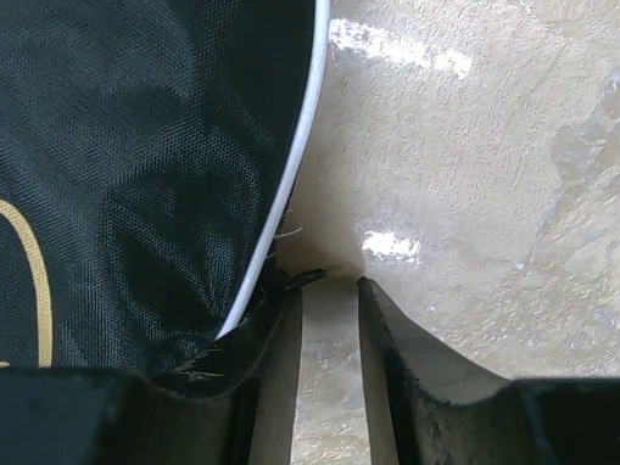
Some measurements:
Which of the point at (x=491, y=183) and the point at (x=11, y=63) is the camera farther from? point at (x=491, y=183)
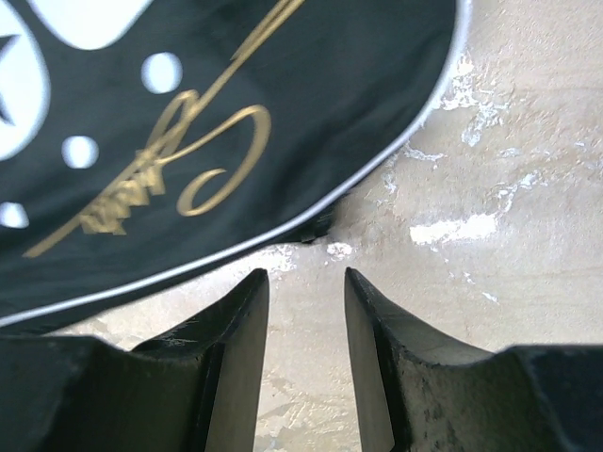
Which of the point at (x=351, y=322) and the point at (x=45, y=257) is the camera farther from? point at (x=45, y=257)
